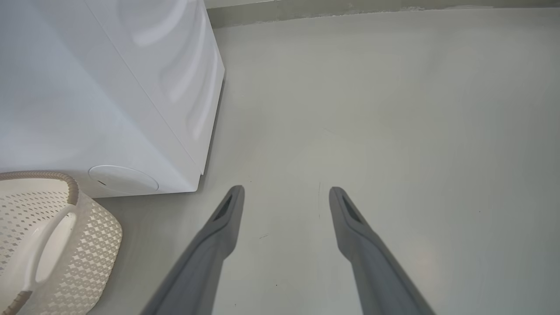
1. Find the depth of the spot at (338, 260).
0.312 m
2. The spot at (268, 251) is less than 0.18 m from camera, true?
no
3. camera to the spot at (351, 38) distance pls
0.655 m
4. Figure out the depth difference between the spot at (323, 42) and the closer spot at (271, 138)
0.194 m
